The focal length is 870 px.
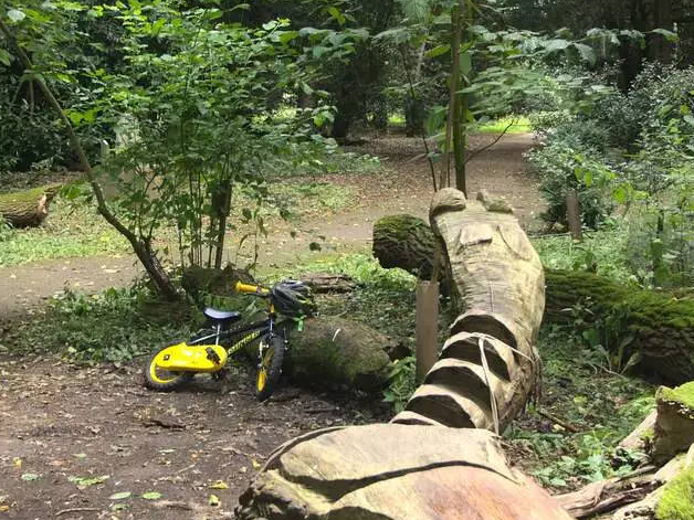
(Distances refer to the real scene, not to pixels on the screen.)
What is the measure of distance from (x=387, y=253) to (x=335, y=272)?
3.98 feet

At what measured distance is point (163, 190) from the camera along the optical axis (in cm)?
780

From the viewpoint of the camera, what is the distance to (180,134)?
743cm

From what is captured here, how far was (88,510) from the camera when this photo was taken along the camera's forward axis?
13.7 ft

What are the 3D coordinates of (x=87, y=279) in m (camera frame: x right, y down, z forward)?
(-3.03, 0.23, 9.85)

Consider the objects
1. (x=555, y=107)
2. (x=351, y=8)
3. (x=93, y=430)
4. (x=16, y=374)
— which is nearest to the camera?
(x=93, y=430)

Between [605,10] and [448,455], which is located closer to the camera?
[448,455]

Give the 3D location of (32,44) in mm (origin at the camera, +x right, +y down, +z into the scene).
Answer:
(-2621, -1789, 6991)

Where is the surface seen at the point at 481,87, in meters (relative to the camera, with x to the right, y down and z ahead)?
(0.91, -1.19, 6.08)

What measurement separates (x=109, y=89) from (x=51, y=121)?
954 cm

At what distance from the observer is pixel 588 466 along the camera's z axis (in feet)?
13.5

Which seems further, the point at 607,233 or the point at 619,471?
the point at 607,233

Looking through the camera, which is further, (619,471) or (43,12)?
(43,12)

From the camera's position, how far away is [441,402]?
4.00m

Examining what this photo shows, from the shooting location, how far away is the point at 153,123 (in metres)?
7.53

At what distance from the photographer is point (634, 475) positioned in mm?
3548

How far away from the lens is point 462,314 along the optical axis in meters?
5.06

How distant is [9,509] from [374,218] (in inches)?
439

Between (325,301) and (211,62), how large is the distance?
2.33 meters

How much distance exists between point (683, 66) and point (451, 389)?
15.4 meters

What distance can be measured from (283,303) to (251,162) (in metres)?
1.72

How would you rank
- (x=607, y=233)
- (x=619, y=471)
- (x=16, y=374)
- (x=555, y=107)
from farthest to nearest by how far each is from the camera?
(x=555, y=107) > (x=607, y=233) > (x=16, y=374) > (x=619, y=471)

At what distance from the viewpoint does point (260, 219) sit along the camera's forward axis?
832 centimetres
